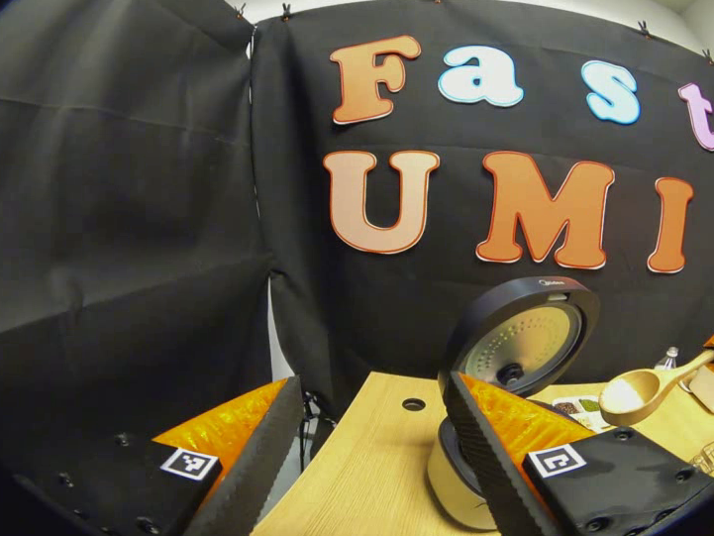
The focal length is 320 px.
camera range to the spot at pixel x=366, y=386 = 82.5 centimeters
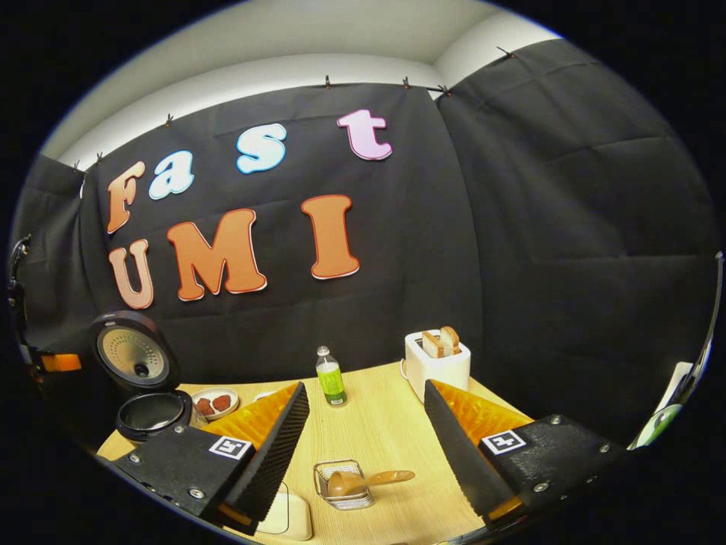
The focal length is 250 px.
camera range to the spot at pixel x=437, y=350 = 49.0 centimeters
